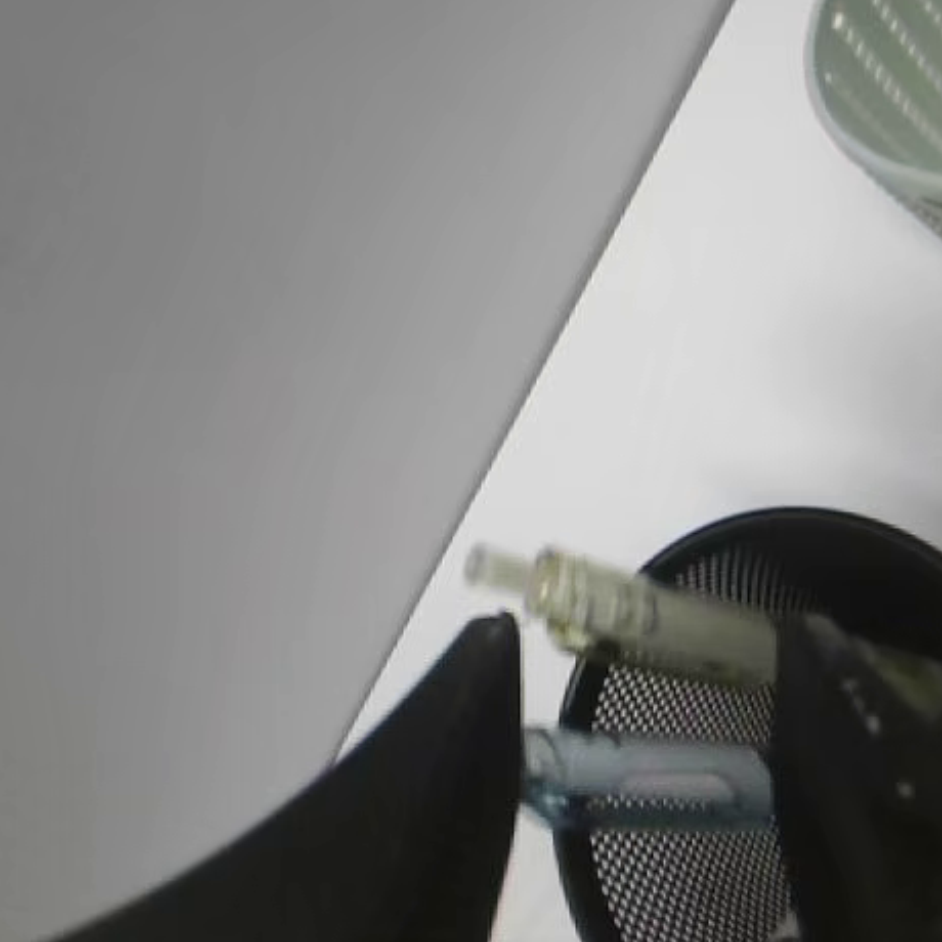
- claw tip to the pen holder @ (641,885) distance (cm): 5.8
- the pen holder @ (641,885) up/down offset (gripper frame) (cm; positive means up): -5.2
